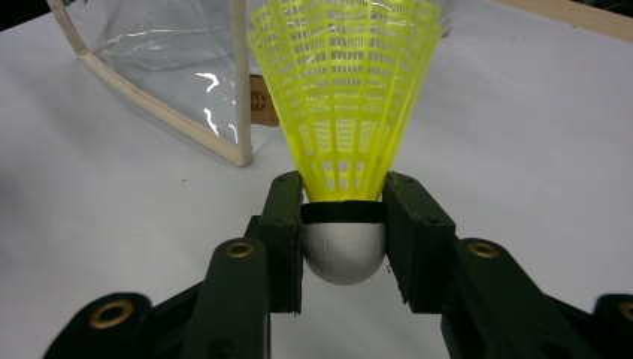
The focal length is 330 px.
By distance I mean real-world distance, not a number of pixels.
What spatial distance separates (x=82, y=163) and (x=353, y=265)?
0.695 feet

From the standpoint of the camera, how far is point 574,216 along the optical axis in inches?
7.09

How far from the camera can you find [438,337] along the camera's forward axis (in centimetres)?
14.6

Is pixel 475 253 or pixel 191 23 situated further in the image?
pixel 191 23

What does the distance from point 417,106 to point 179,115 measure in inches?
6.55

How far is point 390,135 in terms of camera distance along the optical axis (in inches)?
3.03

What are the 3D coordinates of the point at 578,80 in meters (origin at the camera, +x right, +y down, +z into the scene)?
(0.201, -0.076, 0.246)

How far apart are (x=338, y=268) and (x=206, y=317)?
0.125 feet

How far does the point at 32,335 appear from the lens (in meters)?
0.152

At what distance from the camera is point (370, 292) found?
159mm

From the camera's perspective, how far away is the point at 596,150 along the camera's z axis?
206 millimetres

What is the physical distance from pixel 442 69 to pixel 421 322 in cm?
19.5

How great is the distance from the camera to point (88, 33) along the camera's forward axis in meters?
0.288

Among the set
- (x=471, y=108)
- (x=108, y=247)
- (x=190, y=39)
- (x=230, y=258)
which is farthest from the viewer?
(x=190, y=39)

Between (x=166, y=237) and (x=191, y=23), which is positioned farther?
(x=191, y=23)

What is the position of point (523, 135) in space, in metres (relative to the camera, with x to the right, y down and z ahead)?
(0.139, -0.029, 0.216)

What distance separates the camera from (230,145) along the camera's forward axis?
0.677ft
